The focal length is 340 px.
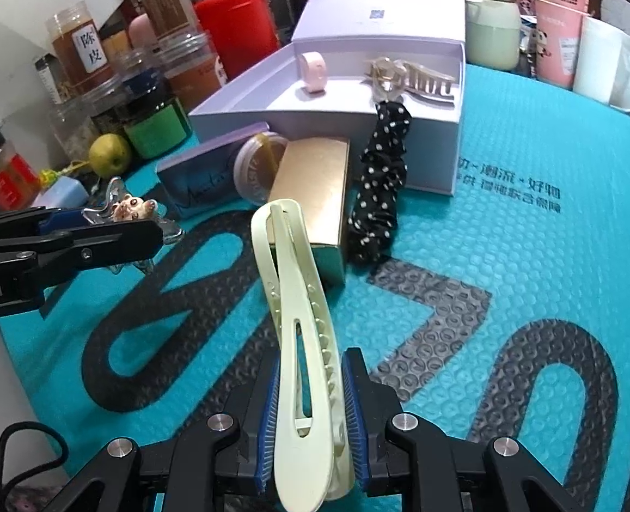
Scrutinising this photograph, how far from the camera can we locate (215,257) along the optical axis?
225mm

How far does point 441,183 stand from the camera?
22.2 centimetres

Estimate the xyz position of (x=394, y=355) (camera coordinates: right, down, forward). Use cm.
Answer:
(4.0, 4.9, 15.8)

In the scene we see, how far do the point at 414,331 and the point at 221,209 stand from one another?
0.173 metres

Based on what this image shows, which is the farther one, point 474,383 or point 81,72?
point 81,72

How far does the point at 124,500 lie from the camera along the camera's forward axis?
0.151 ft

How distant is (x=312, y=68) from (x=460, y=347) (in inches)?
12.84

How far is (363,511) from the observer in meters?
0.111

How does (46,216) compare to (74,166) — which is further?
(74,166)

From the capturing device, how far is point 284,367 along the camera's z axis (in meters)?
0.109

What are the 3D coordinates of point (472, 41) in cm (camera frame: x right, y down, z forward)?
(22.4, -30.8, 36.8)

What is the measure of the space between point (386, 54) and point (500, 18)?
0.185m

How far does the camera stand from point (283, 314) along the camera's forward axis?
0.119 meters

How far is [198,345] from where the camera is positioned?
0.591 feet

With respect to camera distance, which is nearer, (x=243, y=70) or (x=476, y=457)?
(x=476, y=457)

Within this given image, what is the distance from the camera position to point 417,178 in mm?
228

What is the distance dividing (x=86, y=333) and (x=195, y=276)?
94 mm
